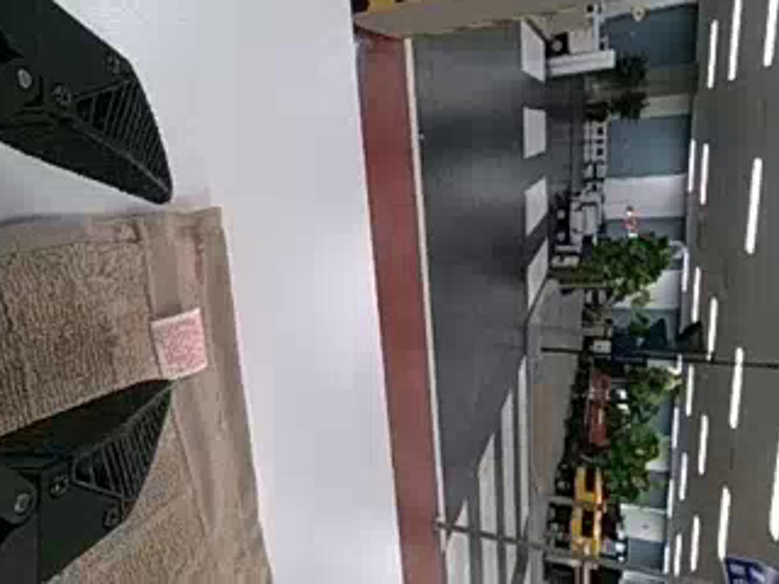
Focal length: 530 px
To pick up the tag seen at column 178, row 341, how wide is it across (cm)? Reply in plain English. -> The physical width of the tag seen at column 178, row 341 comes out to 2.0 cm.
Estimate how far from the lens the tag seen at column 178, row 341 is. Use cm. Reply in plain English. -> The tag seen at column 178, row 341 appears at a camera distance of 22.2 cm.
